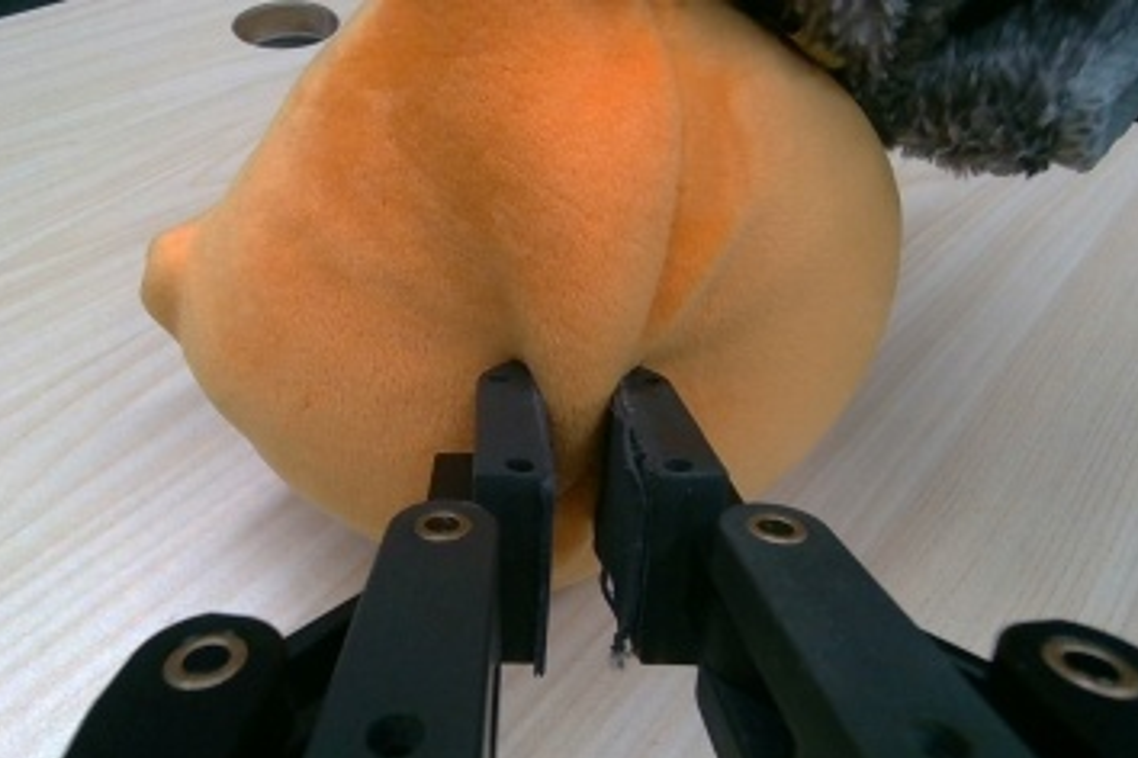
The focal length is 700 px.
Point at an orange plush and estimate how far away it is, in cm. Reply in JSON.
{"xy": [535, 210], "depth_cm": 10.3}
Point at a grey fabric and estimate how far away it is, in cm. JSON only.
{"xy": [969, 78], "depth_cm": 10.8}
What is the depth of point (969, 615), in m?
0.17
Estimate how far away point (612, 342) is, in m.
0.09
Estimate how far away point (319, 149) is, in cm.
10.5
